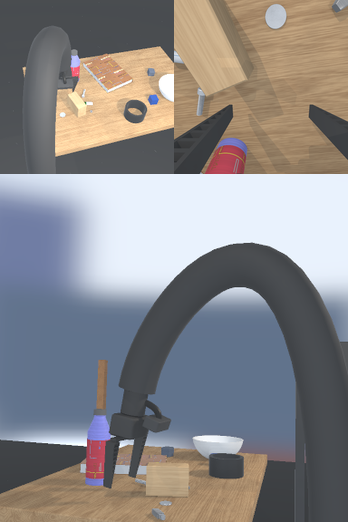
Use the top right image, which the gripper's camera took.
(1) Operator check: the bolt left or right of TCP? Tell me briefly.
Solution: Easy: left.
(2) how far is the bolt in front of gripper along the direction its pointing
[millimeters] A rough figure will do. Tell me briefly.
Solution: About 18 millimeters.
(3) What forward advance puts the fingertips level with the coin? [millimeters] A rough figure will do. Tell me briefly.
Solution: The coin is 8 millimeters ahead.
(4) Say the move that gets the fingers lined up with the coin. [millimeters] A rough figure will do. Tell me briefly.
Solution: That's 5 millimeters right and 111 millimeters up.
